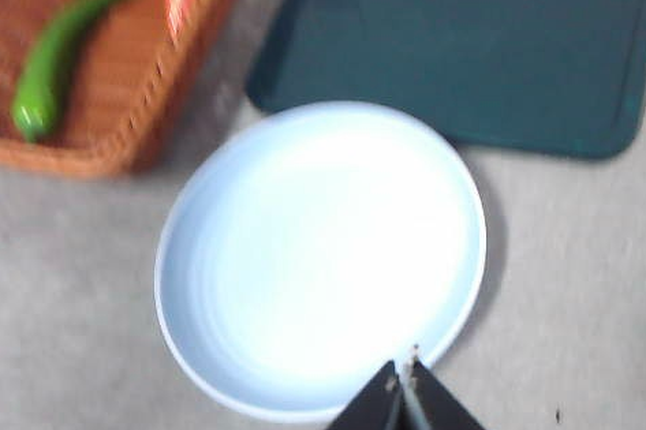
Query: The gripper must shift which way to line up with the plate near (324, 245), left or right?
Result: left
Query: Before grasping the pepper near (44, 82), should you move the gripper right? Yes or no?
Result: no
Query: Approach-axis distance from fingertips to the pepper near (44, 82), please. Answer in mm. Number only.
Result: 362
Query: Estimate depth: the plate near (324, 245). Answer in mm. Number only.
Result: 385
Query: Compute the up-down displacement of the pepper near (44, 82) from the gripper's pointing axis in the gripper's frame. Answer in mm. Number only. Use signs: + is down.
Result: -28
